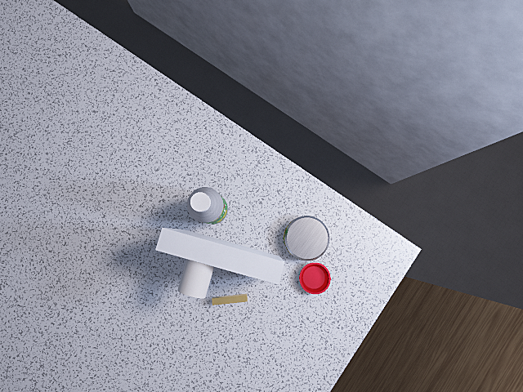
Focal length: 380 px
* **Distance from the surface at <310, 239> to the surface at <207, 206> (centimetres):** 22
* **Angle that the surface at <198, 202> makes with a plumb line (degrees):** 90
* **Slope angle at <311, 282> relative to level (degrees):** 0
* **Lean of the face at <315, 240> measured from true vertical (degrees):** 90
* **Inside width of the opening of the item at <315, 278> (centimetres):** 5
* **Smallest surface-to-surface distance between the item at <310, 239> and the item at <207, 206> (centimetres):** 12
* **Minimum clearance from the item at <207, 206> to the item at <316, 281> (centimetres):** 18
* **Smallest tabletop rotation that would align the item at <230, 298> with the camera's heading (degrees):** 83
